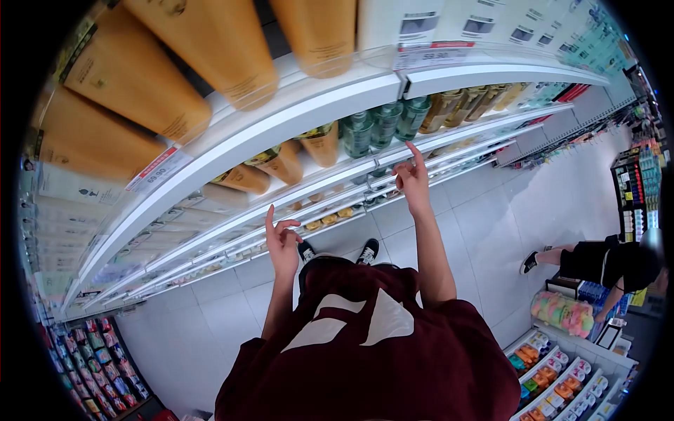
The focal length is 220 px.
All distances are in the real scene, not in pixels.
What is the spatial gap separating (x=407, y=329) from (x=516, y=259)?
1823 millimetres

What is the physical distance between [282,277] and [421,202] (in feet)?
1.060

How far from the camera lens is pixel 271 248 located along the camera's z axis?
42.2 centimetres

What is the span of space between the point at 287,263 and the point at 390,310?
22.5 centimetres

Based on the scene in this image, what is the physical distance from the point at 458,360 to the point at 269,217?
430mm

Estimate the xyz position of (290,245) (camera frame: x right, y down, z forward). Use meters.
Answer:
(-0.115, 0.062, 0.424)

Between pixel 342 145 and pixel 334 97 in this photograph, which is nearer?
pixel 334 97

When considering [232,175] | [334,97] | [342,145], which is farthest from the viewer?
[342,145]

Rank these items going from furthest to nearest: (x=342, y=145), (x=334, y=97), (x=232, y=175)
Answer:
(x=342, y=145)
(x=232, y=175)
(x=334, y=97)

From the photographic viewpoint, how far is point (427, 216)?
0.424 metres

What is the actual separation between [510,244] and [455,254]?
55.0 centimetres

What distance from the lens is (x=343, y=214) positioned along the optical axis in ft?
3.992

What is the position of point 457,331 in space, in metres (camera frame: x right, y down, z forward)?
(0.165, 0.174, 0.257)

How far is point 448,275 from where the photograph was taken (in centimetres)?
41.7

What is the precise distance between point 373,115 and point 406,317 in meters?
0.353

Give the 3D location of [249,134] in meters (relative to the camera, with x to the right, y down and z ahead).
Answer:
(-0.099, -0.083, 0.192)

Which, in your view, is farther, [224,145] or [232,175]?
[232,175]

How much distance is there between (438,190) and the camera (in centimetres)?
148.3

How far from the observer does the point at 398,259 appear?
1.482 meters

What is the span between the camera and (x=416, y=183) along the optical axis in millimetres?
419

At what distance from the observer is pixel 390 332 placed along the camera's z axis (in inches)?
9.67

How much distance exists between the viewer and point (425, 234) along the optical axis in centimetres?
43.1
